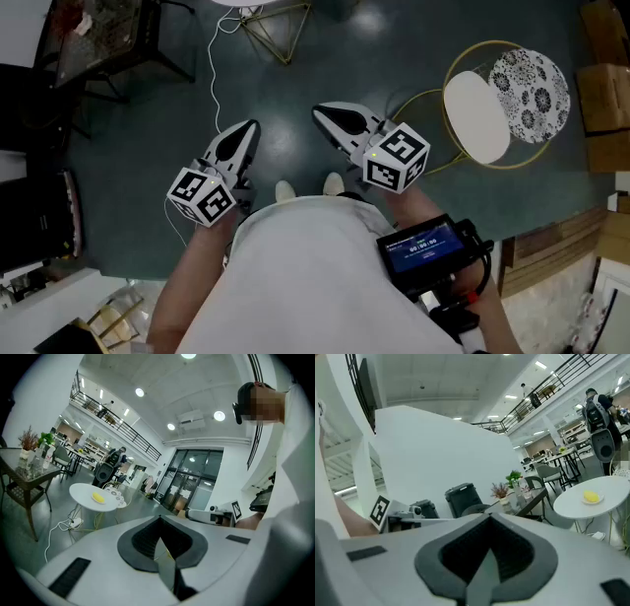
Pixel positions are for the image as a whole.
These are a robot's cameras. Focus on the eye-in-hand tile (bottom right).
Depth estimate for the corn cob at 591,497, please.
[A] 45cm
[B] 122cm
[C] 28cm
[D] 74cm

A

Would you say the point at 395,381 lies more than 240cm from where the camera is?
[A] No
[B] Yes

B

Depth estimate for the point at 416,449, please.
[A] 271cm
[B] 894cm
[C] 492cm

A

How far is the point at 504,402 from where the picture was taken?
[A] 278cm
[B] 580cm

B

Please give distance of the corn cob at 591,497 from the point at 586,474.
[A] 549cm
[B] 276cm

B

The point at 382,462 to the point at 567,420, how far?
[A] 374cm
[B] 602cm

B

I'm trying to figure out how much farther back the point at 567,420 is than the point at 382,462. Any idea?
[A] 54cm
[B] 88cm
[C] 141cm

B

